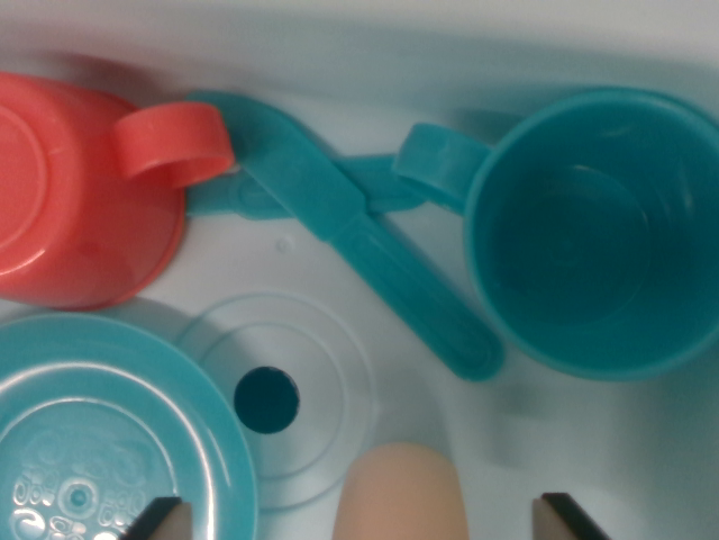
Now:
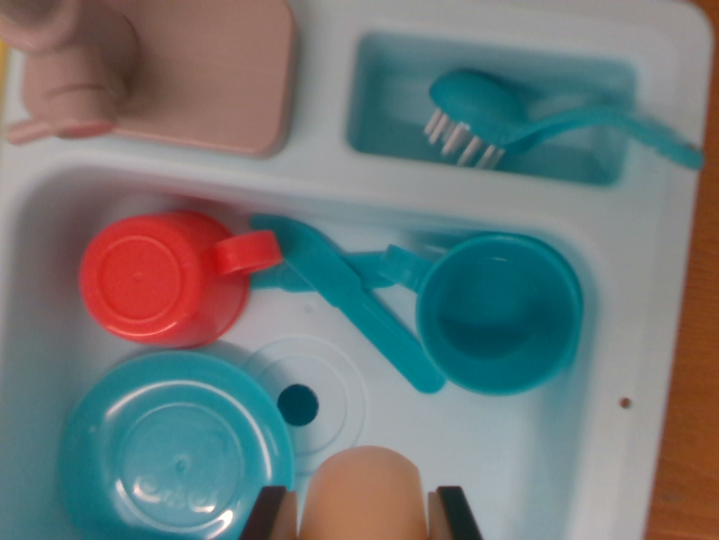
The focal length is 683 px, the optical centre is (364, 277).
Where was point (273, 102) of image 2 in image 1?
out of view
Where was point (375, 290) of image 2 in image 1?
[389, 215]
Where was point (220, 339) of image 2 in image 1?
[141, 295]
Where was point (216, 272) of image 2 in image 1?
[117, 172]
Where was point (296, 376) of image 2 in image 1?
[263, 354]
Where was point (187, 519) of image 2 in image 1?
out of view
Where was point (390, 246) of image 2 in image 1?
[415, 127]
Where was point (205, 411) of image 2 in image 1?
[115, 409]
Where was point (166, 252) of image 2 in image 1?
[21, 127]
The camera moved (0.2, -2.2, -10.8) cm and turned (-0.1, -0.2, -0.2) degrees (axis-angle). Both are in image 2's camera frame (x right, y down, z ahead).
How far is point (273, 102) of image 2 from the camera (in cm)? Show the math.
In image 1: out of view, so can't triangulate
Depth by eye ≈ 21.5 cm
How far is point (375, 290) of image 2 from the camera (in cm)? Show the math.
In image 1: (389, 215)
Lens distortion: small
Without the rotation = (389, 215) rotated by (0.1, 0.2, 0.2) degrees = (392, 214)
Shift in y = 214 - 290 = -76 px
Pixels from centre = 214 - 277 = -63 px
Depth = (focal length * move down - pixels from centre * move ahead) / shift = (683 * (-2.2) - (-63) * (-10.8)) / (-76) = (-1502.6 - 680.4) / (-76) = -2183 / (-76) = 28.7 cm
